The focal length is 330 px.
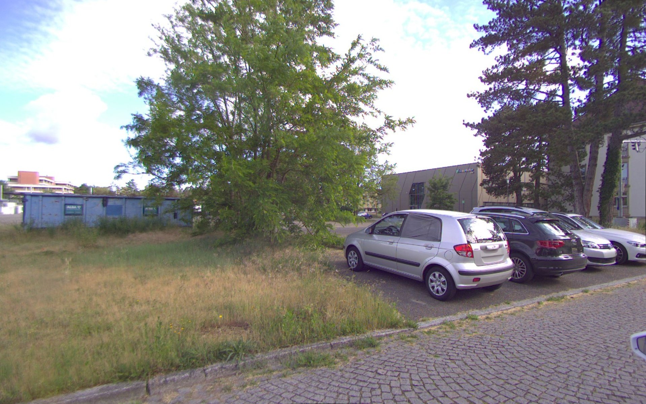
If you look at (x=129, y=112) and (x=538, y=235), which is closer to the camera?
(x=538, y=235)

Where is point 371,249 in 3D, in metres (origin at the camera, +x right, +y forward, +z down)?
(1.01, 7.20, 0.94)

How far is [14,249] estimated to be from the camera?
32.4ft

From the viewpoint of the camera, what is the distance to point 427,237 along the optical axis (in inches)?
235

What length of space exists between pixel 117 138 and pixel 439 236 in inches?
423

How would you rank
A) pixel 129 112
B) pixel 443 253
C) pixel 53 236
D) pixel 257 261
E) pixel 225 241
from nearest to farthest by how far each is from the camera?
1. pixel 443 253
2. pixel 257 261
3. pixel 225 241
4. pixel 129 112
5. pixel 53 236

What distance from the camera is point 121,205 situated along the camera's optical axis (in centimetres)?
1552

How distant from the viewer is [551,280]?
7293 mm

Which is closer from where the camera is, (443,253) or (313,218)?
(443,253)

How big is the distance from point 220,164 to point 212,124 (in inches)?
177

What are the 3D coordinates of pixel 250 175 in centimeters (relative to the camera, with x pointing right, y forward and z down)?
(-207, 912, -77)

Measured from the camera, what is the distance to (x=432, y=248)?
19.1ft

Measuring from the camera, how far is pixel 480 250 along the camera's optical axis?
5592mm

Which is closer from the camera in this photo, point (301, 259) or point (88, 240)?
point (301, 259)

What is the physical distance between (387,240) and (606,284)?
5.02 meters

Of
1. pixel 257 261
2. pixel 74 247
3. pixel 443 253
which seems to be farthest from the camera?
pixel 74 247

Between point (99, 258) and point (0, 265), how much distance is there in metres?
1.98

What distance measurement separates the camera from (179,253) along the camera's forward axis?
8615 mm

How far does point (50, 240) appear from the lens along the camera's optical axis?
37.0ft

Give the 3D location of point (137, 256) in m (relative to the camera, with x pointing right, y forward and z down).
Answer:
(-4.75, 8.37, 1.27)

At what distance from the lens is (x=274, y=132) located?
809 cm

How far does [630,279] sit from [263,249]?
890 centimetres

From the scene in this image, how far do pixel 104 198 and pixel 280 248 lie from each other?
36.1 feet
